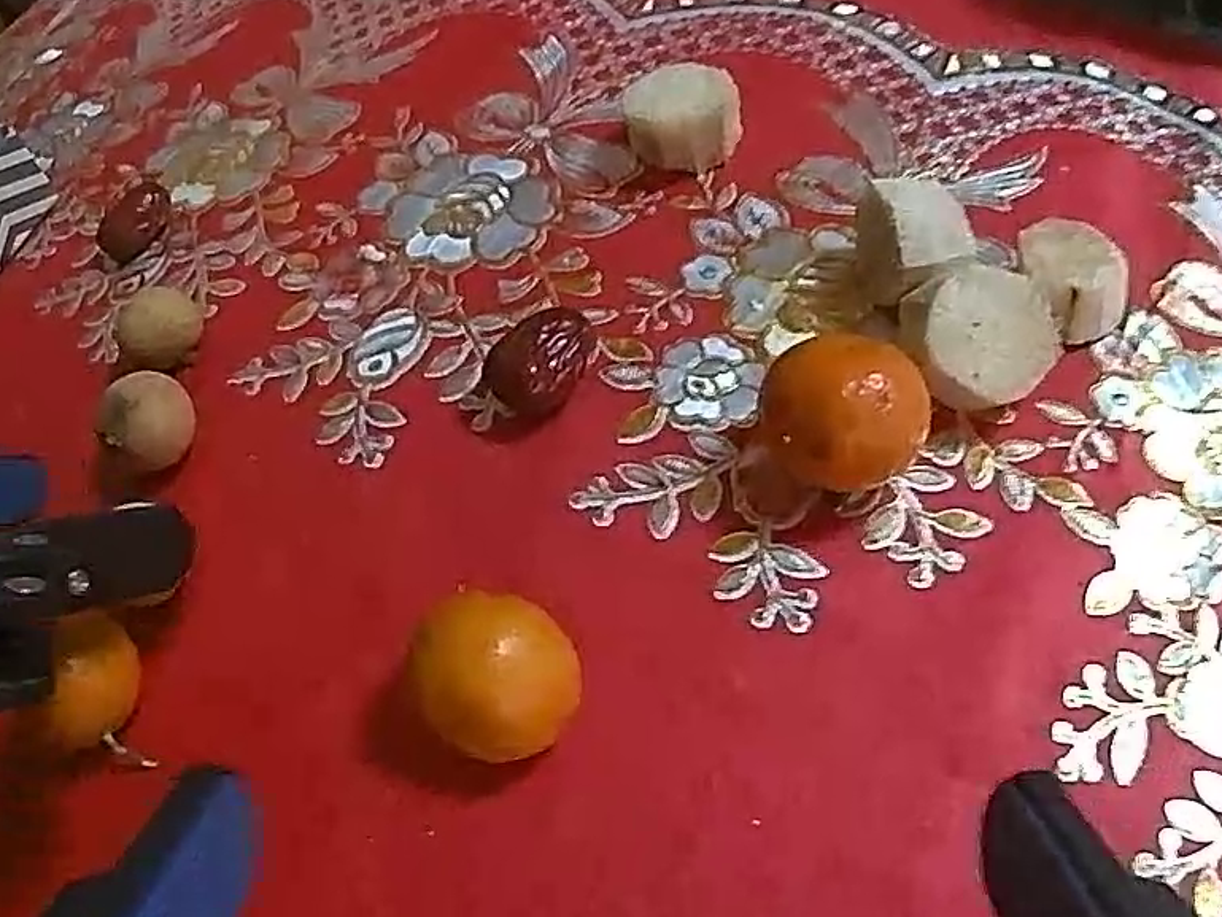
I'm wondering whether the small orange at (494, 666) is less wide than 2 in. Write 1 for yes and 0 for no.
1

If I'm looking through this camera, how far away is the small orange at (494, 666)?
0.170 m

